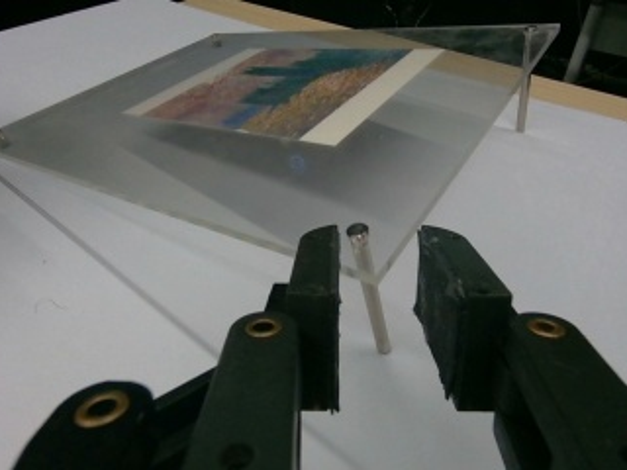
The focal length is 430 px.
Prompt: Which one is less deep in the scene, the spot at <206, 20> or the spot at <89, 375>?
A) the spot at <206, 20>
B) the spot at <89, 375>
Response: B) the spot at <89, 375>

